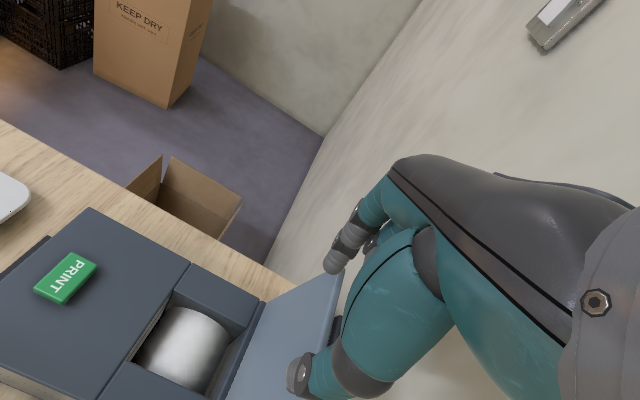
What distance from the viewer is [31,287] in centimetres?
22.8

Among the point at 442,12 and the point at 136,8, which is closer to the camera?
the point at 442,12

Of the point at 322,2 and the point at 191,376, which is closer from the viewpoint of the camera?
the point at 191,376

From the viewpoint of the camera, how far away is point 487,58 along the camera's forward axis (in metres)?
0.467

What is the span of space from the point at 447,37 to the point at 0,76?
5.574 ft

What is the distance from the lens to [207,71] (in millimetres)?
2010

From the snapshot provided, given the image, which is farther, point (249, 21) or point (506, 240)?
point (249, 21)

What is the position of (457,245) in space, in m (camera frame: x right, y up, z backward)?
(0.031, -0.010, -0.072)

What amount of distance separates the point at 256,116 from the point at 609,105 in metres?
1.912

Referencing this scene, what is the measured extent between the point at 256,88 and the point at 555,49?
1.980m

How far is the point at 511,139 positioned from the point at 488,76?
168 millimetres

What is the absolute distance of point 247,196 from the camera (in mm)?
1593

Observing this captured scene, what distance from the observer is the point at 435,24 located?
0.951 metres

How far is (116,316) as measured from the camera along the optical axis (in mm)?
243

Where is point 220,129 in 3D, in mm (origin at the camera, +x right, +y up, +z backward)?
(-543, 384, -1771)

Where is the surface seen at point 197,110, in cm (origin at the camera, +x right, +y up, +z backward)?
(-66.7, 48.7, -176.8)

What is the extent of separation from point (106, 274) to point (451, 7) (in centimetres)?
100.4

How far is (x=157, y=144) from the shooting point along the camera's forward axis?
1.508 m

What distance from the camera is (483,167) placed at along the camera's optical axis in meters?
0.324

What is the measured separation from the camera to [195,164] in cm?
155.0

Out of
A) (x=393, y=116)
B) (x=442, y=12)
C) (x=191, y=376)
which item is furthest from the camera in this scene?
(x=442, y=12)

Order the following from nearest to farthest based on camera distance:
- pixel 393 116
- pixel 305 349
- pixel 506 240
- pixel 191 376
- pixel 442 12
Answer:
pixel 506 240, pixel 305 349, pixel 191 376, pixel 393 116, pixel 442 12

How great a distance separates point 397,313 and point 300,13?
1966 mm
